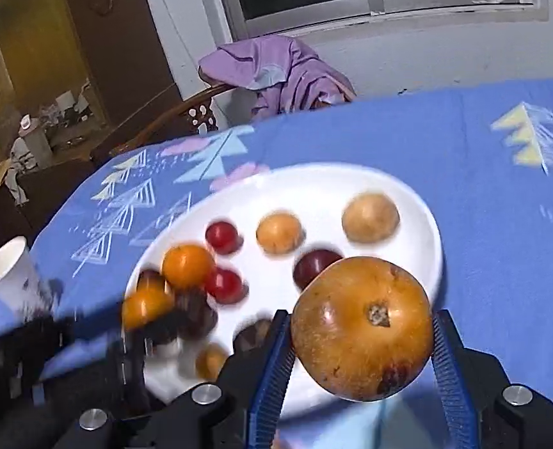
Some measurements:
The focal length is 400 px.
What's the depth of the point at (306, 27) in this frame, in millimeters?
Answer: About 1312 millimeters
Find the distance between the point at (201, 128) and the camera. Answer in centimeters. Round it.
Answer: About 121 centimeters
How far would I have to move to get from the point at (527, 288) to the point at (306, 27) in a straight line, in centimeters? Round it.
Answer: About 133 centimeters
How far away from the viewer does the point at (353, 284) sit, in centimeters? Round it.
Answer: About 11 centimeters
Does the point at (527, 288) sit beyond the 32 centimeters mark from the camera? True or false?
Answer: False
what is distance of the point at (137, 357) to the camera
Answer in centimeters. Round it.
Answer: About 17 centimeters
